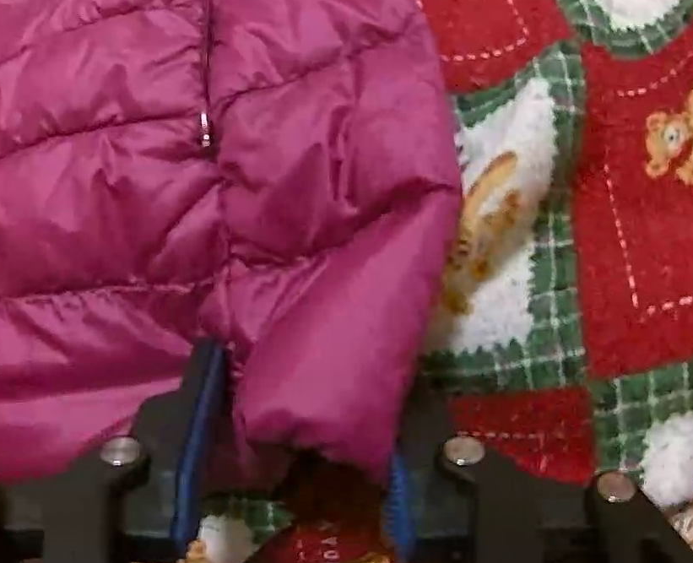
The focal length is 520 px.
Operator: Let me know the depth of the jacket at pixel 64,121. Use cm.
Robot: approximately 12.4 centimetres
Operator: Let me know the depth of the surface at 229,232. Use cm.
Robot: approximately 11.4 centimetres
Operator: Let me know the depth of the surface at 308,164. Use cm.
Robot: approximately 11.1 centimetres
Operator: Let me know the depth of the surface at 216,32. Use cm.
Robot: approximately 12.8 centimetres
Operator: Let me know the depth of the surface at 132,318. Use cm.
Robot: approximately 11.3 centimetres
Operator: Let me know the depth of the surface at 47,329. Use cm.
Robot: approximately 11.3 centimetres
